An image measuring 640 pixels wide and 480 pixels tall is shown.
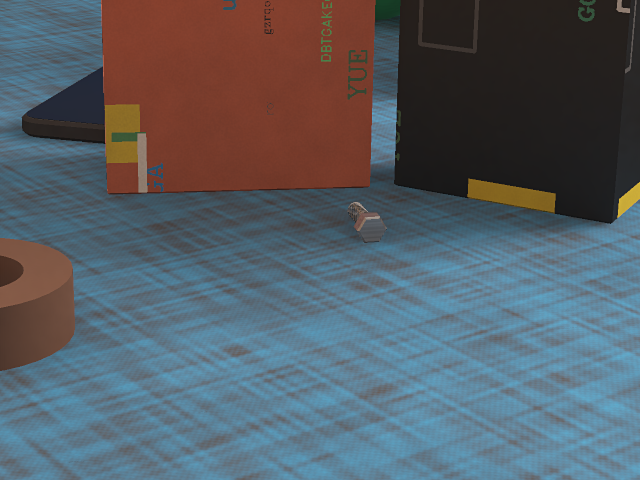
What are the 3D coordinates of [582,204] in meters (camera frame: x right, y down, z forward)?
(0.095, -0.013, 0.577)

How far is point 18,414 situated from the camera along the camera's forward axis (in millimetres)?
422

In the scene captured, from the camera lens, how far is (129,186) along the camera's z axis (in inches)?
23.46

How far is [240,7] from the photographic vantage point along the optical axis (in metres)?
0.58

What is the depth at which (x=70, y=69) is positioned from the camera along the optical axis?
2.551ft

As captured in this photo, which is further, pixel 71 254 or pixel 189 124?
pixel 189 124

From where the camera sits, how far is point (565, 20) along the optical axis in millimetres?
560

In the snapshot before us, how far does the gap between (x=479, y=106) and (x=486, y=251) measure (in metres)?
0.07

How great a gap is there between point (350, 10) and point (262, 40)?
34 mm

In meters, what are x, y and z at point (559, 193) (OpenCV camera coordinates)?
(0.087, -0.017, 0.580)

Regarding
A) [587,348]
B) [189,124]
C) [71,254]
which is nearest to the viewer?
[587,348]

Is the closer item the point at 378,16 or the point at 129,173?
the point at 129,173

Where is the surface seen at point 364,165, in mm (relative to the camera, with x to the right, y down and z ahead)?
(17, -28, 606)

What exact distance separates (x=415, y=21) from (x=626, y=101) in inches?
3.28

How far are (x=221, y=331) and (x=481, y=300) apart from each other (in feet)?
0.28

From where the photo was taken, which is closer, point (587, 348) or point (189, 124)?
point (587, 348)

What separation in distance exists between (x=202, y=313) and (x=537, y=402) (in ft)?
0.37

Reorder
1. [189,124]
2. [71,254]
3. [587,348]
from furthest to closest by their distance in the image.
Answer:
[189,124] → [71,254] → [587,348]

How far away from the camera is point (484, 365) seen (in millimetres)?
457

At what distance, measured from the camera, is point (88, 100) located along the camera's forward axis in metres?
0.69

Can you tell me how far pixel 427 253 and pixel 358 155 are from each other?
75 mm

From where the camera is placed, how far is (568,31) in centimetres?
56.1

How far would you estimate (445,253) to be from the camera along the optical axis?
54.3 centimetres
